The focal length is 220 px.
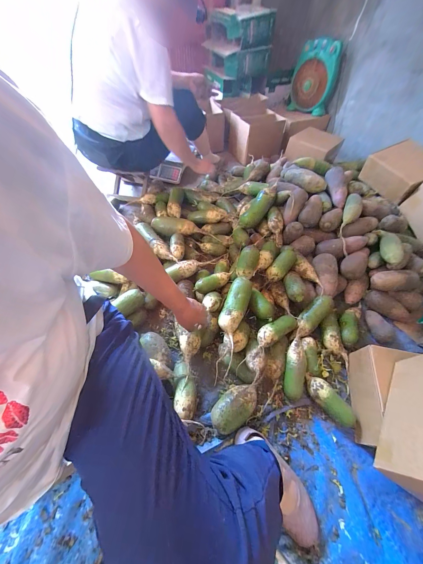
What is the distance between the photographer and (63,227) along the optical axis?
17.4 cm

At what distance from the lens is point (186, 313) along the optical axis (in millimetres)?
516

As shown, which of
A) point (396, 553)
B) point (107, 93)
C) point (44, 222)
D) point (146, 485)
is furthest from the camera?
point (107, 93)

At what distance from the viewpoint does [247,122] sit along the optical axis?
124.7cm

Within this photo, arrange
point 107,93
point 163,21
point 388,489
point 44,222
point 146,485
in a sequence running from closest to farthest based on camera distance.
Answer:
point 44,222, point 146,485, point 388,489, point 107,93, point 163,21

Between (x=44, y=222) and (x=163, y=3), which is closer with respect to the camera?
(x=44, y=222)

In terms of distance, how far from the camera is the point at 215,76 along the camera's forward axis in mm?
1331

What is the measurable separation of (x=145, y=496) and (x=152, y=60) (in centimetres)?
93.4

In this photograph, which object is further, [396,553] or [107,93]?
[107,93]

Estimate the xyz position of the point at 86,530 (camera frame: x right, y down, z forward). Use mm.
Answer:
(-267, 533, 477)

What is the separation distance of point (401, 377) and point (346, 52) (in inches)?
68.64

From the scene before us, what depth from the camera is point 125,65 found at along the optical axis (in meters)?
0.650

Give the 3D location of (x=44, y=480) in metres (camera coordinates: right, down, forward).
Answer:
(-0.204, 0.243, 0.272)

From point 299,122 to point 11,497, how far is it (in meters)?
1.820

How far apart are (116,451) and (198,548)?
122 mm

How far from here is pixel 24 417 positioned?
0.178 metres

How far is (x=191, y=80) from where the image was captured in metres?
0.887

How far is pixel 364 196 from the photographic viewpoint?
0.957 m

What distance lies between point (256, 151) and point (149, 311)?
1261 mm

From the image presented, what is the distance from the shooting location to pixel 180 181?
1277 mm

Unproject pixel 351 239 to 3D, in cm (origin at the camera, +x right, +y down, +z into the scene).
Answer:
(51.4, -15.4, 81.8)

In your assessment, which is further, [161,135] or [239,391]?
[161,135]

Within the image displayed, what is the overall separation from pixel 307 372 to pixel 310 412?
106 millimetres
